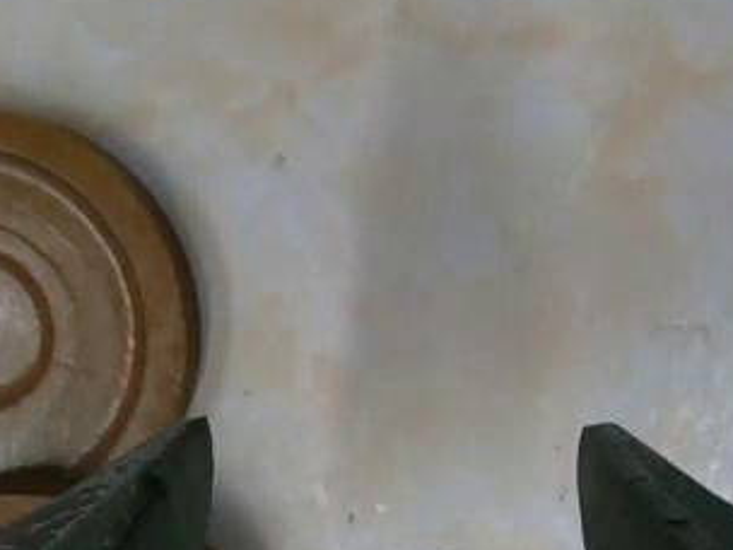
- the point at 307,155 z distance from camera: 233 millimetres
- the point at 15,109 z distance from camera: 241 millimetres
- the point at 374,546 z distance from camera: 237 millimetres
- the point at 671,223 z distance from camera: 222 millimetres
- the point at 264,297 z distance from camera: 237 millimetres
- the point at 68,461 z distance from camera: 237 millimetres
